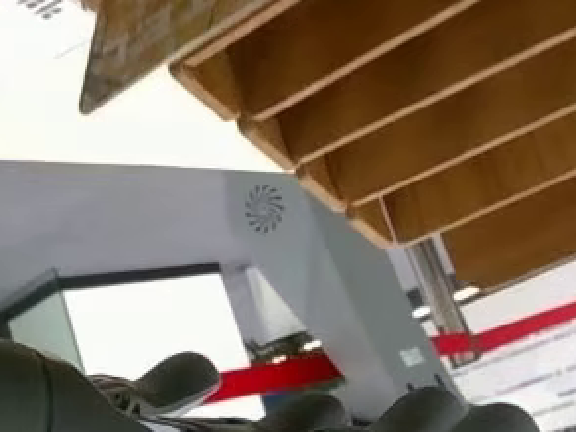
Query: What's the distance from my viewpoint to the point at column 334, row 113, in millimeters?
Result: I'd estimate 217 millimeters.
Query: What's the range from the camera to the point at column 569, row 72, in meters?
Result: It's about 0.211 meters away.
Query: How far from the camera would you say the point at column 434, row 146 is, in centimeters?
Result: About 22.6 centimeters from the camera.
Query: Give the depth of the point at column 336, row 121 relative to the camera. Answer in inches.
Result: That's 8.5 inches.
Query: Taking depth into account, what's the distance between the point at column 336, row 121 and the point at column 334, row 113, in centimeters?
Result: 0.2 centimeters
